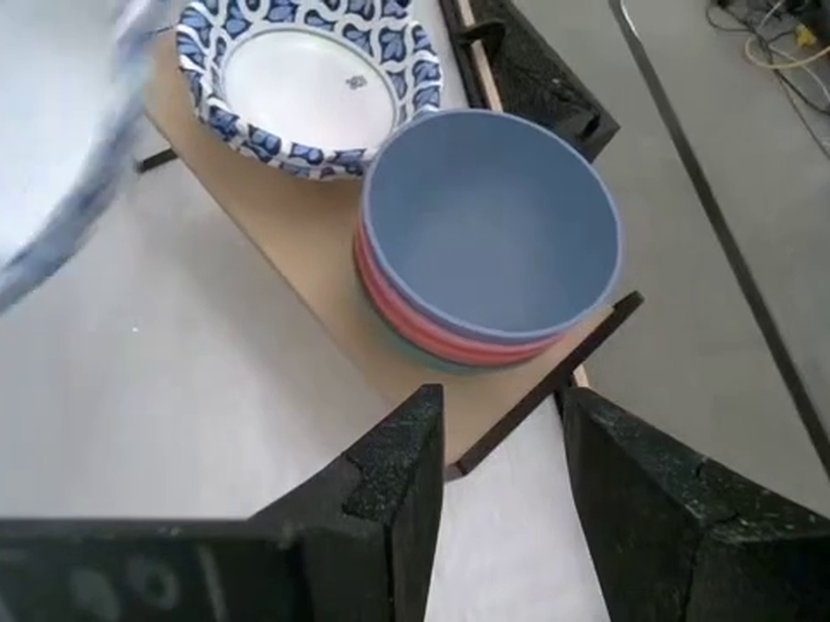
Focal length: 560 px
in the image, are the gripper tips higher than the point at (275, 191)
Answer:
no
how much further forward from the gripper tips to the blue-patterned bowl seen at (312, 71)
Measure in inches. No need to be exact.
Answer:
15 in
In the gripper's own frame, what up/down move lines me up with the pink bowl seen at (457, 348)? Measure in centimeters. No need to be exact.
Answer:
down 7 cm
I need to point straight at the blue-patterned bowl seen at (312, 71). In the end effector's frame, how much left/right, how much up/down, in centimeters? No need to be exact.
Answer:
left 13 cm and up 8 cm
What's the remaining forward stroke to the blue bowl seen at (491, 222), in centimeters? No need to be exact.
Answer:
27 cm
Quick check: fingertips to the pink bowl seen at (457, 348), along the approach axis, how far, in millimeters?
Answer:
179 mm
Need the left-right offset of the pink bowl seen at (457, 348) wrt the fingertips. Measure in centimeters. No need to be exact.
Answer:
left 1 cm
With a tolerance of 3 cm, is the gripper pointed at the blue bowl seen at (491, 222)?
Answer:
yes
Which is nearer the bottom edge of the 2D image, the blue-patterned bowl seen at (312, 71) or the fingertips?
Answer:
the fingertips
